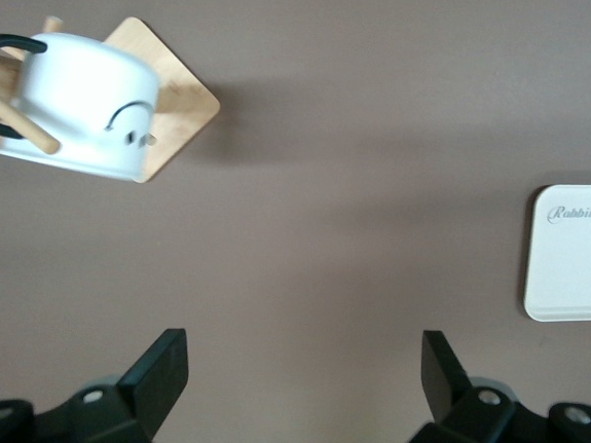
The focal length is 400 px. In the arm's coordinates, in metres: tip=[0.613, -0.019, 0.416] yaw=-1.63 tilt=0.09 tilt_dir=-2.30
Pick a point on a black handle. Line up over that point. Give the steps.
Black handle: pixel (29, 44)
Where the gripper would land: (302, 202)
Gap right in the image ≈ -0.177 m
Gap up in the image ≈ 0.154 m
Image right, in the arm's axes = (cos(yaw), sin(yaw)) = (cos(-1.63), sin(-1.63)) = (-0.059, -0.998)
Image up, in the arm's axes = (-sin(yaw), cos(yaw)) = (0.998, -0.059)
Move = gap right × image right + gap up × image up = -0.177 × (-0.059, -0.998) + 0.154 × (0.998, -0.059) = (0.164, 0.168) m
Target = tip + move = (0.613, -0.019) + (0.164, 0.168) = (0.777, 0.149) m
Distance to move = √(0.164² + 0.168²) = 0.235 m
Lined up before moving (within 0.02 m)? 0.235 ≥ 0.02, so no
